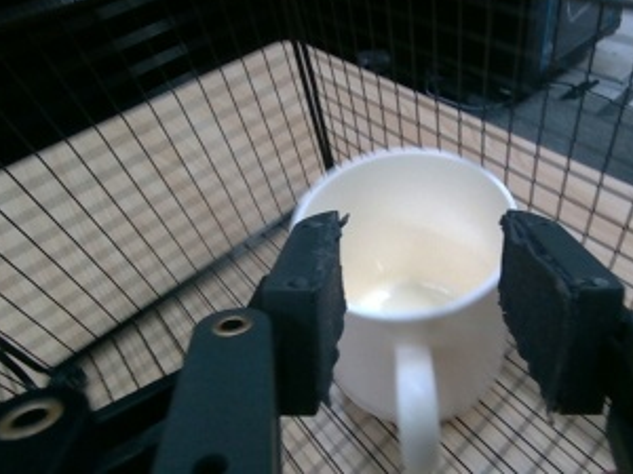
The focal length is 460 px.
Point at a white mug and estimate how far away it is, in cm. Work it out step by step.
Location: (425, 203)
Endpoints: (387, 151), (458, 412)
Span in pixels = sqrt((458 - 387)^2 + (412 - 151)^2) = 270 px
Actual span: about 10.9 cm
Distance = focal length * actual span / span in pixels = 460 * 10.9 / 270 = 18.6 cm
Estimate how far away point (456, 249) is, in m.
0.210
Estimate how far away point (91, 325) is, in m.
0.270
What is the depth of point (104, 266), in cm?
30.4
